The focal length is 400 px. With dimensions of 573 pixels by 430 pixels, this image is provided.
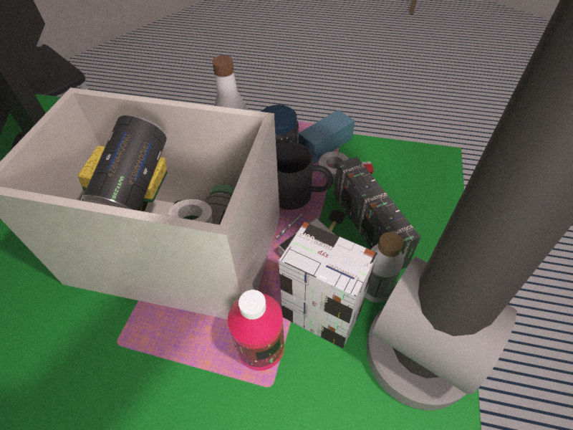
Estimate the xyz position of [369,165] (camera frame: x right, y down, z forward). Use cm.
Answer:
(15.8, -9.3, 75.9)

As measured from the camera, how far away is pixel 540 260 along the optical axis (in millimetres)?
329

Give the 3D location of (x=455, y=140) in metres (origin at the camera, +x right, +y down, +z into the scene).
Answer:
(0.887, -0.388, 2.096)

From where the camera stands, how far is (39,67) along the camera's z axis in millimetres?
1773

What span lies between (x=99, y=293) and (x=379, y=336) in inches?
16.59

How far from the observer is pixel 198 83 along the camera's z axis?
2467 millimetres

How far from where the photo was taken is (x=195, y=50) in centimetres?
270.7

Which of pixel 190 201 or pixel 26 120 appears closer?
pixel 190 201

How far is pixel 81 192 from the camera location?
61.5 cm

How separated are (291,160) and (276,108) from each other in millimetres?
94

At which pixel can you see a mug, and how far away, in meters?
[299,182], 0.657 meters

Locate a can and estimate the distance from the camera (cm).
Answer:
(127, 163), 48.6 cm

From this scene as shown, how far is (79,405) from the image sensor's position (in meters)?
0.514

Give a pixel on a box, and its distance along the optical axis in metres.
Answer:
(372, 207), 0.602 metres

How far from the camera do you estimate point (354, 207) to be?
65.6 centimetres

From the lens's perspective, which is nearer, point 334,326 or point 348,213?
point 334,326

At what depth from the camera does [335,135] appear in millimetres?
769

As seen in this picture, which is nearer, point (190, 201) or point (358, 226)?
point (190, 201)

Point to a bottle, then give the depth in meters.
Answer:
(385, 267), 0.523 meters

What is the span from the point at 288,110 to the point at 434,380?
0.473 m

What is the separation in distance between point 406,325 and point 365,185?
263mm
